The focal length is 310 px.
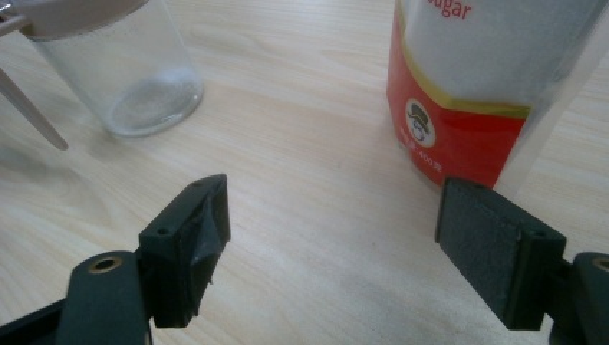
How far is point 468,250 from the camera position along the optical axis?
0.08 metres

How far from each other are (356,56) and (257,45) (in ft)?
0.30

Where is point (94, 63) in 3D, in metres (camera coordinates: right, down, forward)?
(-0.113, -0.058, 0.166)

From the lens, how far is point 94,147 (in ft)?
0.72

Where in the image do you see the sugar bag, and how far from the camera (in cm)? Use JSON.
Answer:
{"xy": [474, 92], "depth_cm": 10.4}

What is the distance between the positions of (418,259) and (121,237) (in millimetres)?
153

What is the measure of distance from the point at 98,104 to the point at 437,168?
19.7 centimetres

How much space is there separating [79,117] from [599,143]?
34.6 cm

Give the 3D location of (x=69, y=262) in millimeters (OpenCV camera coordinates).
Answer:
(-124, 47, 163)

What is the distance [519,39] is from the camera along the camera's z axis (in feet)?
0.28

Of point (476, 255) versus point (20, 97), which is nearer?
point (476, 255)

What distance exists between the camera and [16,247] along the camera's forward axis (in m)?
0.17

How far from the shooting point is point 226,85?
9.59 inches

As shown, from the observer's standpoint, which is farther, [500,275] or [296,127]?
[296,127]

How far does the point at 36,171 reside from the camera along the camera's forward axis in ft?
0.70

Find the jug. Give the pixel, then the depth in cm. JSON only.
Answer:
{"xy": [122, 71], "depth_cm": 17.8}

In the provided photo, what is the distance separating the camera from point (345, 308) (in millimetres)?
130

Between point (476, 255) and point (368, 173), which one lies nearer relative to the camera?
point (476, 255)

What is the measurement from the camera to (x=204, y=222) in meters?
0.08
